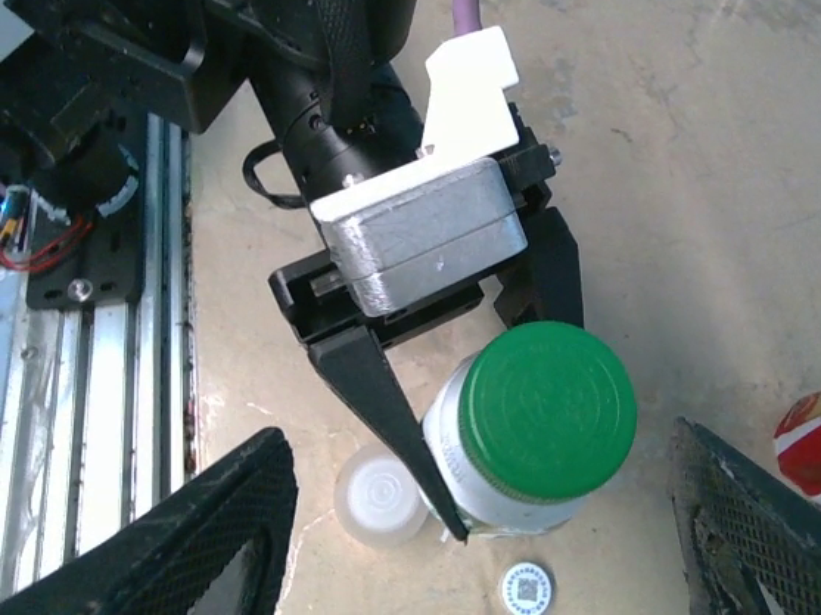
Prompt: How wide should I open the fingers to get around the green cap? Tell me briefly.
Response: Around 40 mm, I'd say.

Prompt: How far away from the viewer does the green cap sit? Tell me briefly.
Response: 127 mm.

